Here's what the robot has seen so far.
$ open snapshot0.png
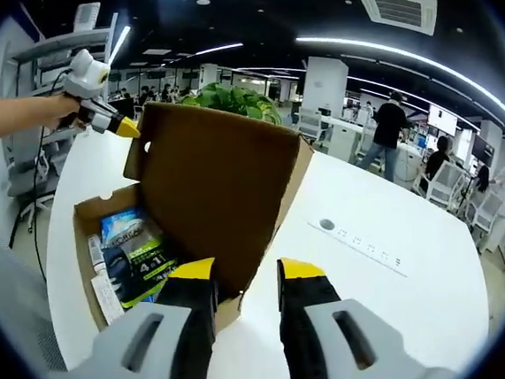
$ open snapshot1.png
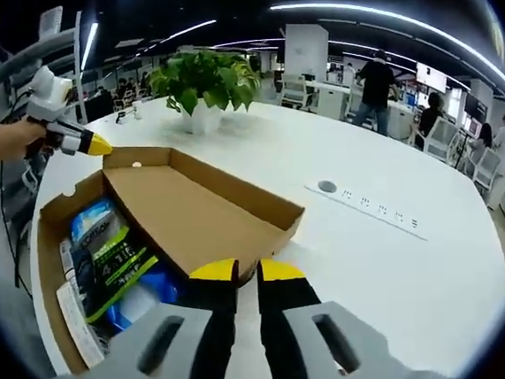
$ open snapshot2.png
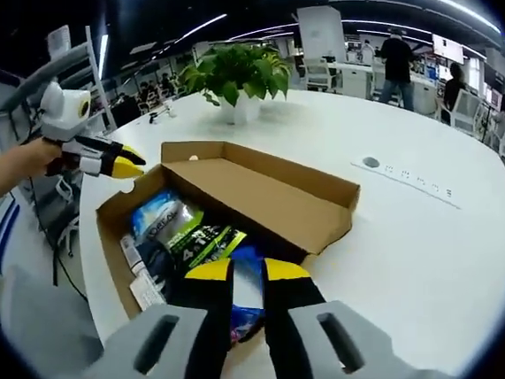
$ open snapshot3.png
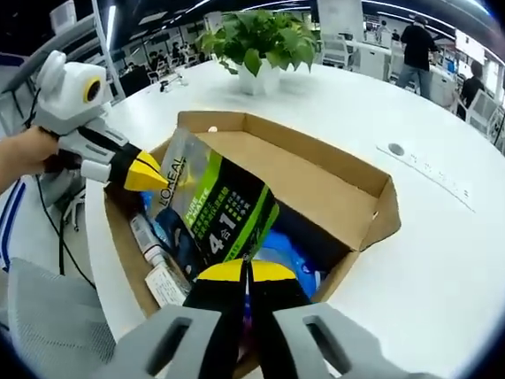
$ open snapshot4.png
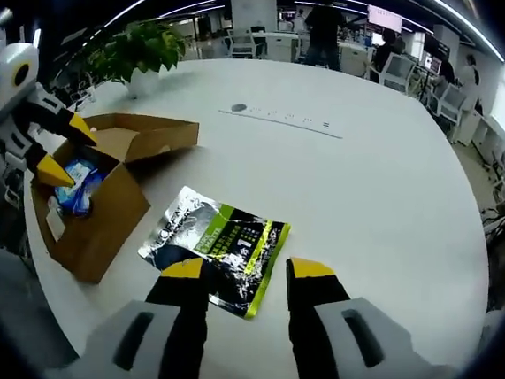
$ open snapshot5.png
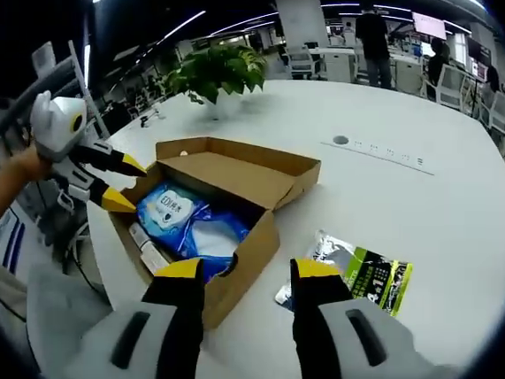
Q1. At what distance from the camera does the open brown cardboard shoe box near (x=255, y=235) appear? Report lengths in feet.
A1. 0.6ft

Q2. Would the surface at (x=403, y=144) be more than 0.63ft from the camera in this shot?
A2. yes

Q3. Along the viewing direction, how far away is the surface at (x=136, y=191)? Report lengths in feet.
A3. 1.1ft

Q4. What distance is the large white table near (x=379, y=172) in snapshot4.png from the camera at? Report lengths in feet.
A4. 0.9ft

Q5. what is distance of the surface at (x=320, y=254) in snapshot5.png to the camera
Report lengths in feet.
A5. 0.8ft

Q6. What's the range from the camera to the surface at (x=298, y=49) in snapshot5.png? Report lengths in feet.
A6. 8.1ft

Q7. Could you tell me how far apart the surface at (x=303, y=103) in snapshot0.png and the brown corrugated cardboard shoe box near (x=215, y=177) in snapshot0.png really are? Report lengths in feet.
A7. 18.5ft

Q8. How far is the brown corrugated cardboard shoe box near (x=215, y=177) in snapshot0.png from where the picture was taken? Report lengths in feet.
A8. 0.7ft

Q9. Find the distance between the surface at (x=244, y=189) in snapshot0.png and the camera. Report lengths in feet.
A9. 0.6ft

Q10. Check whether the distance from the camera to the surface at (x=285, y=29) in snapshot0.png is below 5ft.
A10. no

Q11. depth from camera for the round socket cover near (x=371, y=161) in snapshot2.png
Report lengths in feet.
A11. 1.2ft

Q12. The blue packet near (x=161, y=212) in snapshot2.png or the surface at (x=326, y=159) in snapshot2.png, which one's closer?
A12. the blue packet near (x=161, y=212) in snapshot2.png

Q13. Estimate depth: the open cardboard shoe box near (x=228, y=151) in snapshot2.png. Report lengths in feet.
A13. 1.3ft

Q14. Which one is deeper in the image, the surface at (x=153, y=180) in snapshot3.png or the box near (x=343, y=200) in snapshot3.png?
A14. the box near (x=343, y=200) in snapshot3.png

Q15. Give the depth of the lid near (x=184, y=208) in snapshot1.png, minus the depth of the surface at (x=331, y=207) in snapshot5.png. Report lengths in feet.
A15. -0.2ft

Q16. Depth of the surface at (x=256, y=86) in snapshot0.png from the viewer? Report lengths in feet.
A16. 18.2ft

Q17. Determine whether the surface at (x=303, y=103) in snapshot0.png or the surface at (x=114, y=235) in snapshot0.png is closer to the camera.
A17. the surface at (x=114, y=235) in snapshot0.png

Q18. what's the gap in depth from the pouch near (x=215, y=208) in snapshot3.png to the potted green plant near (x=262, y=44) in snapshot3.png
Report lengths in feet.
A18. 0.8ft

